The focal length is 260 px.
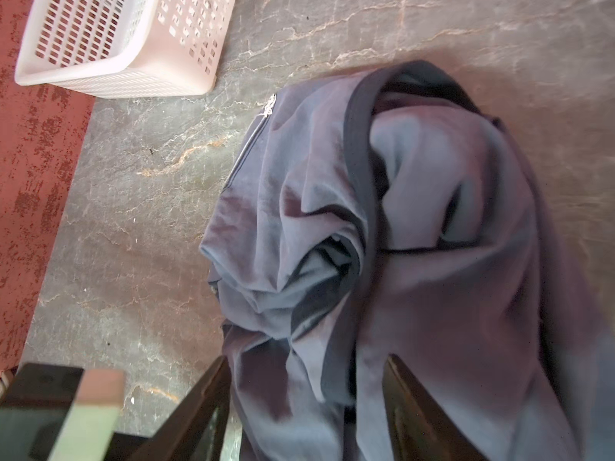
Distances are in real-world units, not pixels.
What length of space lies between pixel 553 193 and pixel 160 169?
40.2 cm

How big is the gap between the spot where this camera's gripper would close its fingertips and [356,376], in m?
0.051

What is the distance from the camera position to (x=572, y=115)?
15.7 centimetres

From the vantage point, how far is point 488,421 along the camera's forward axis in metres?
0.112

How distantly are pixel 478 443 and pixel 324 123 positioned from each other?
157mm

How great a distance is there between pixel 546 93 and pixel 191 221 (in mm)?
328

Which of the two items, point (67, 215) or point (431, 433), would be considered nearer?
point (431, 433)

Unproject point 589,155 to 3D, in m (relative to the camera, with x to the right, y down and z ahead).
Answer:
(0.163, -0.041, 0.152)

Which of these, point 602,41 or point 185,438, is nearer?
point 185,438

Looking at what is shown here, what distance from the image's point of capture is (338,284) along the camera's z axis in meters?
0.152

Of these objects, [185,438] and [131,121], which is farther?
[131,121]

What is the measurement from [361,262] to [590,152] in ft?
0.490

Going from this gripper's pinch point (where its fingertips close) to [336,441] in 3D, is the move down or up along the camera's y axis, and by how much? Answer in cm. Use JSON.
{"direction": "down", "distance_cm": 6.8}

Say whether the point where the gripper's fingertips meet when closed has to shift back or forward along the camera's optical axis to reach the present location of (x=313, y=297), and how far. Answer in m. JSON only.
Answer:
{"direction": "forward", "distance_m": 0.062}

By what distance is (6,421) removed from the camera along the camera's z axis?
0.350ft

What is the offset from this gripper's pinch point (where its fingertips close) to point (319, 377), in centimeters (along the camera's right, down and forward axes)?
(0.9, 2.2, 4.0)

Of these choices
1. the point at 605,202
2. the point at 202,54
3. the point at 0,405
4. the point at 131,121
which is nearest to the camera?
the point at 0,405

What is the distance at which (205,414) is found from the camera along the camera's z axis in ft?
0.238

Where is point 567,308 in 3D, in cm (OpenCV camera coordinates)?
(12.7, 3.6, 13.0)

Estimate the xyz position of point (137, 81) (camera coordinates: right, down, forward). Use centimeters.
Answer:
(-19.3, -15.9, 28.6)

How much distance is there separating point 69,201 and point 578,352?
675 millimetres

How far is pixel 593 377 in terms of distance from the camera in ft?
0.409

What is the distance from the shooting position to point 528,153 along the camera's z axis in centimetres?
16.5

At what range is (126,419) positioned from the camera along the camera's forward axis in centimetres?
30.7

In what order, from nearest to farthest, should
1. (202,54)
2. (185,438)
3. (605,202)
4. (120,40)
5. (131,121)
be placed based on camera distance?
1. (185,438)
2. (605,202)
3. (202,54)
4. (131,121)
5. (120,40)

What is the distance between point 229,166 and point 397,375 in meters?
0.258

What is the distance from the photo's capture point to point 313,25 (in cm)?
25.9
